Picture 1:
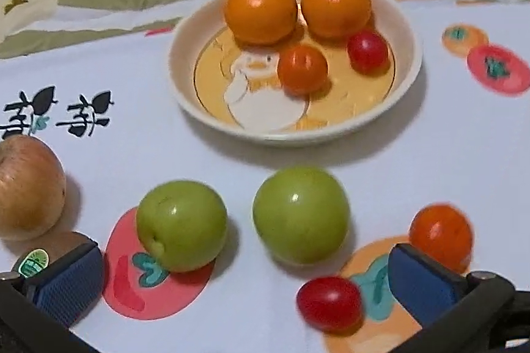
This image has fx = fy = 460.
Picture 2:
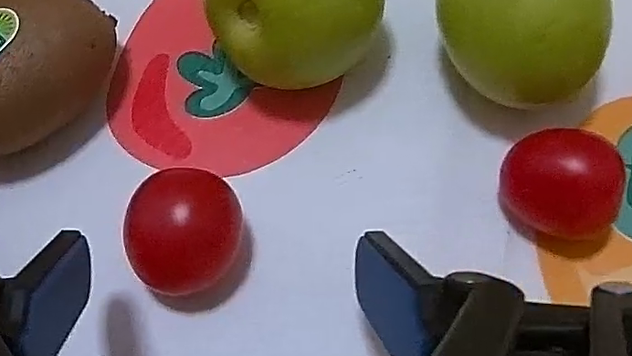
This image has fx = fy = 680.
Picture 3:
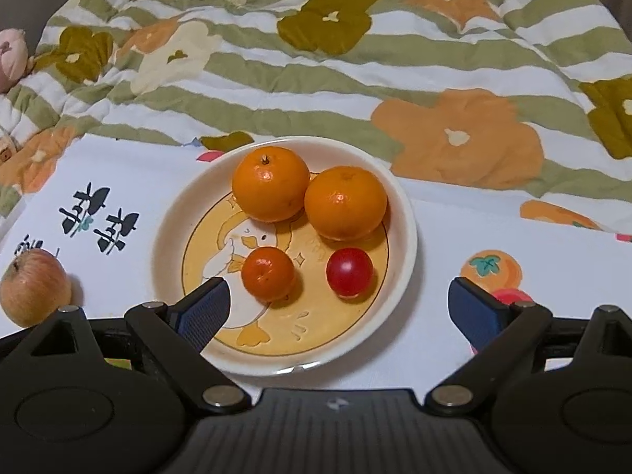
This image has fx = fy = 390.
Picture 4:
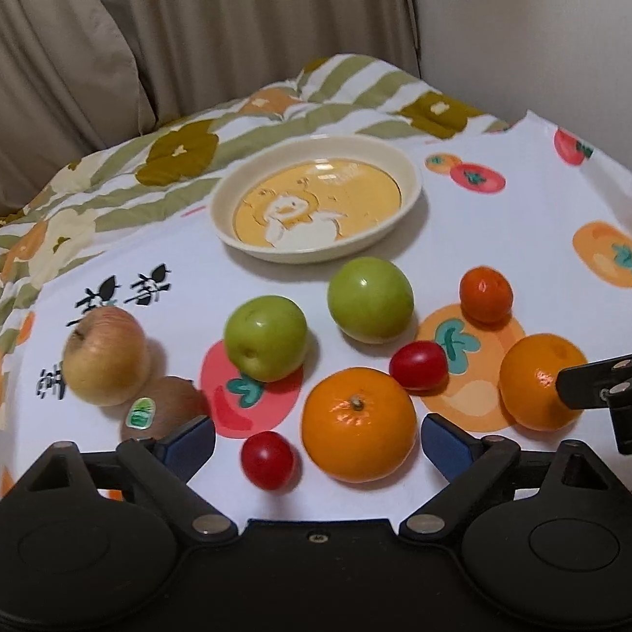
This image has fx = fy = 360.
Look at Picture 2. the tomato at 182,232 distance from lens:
17 cm
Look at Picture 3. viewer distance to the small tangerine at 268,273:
25 cm
